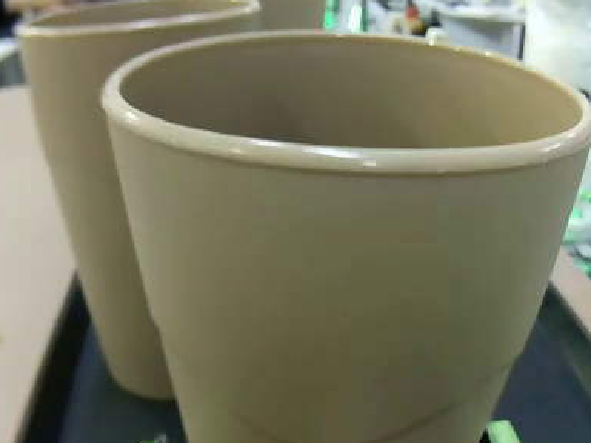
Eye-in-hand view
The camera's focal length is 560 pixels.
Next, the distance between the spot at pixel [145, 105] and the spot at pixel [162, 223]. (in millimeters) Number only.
36
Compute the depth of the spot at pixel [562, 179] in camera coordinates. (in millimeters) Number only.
70
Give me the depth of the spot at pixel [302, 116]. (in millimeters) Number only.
127
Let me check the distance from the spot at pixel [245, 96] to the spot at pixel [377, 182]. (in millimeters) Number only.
67
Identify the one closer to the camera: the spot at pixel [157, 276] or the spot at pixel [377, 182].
spot at pixel [377, 182]
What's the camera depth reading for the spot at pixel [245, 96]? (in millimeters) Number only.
123
